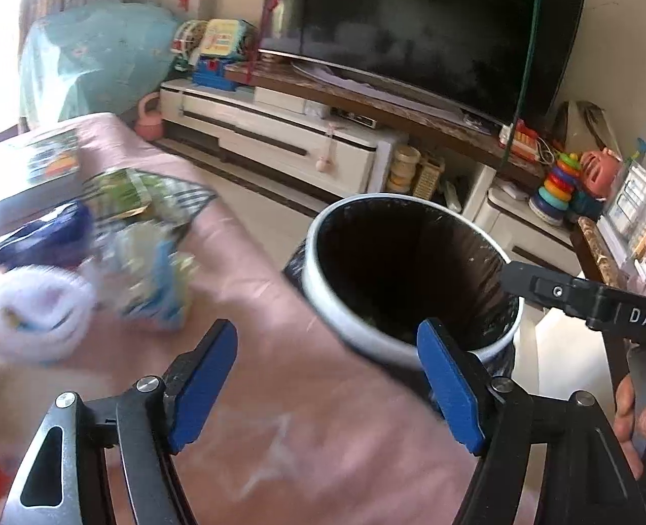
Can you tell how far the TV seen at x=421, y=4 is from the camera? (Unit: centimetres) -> 77.3
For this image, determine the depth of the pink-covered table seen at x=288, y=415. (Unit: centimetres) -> 16.7
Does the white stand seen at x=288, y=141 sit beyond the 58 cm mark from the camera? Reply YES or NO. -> YES.
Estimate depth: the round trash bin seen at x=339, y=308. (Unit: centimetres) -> 20.2
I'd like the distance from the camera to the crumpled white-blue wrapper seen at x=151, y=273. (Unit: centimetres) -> 16.5
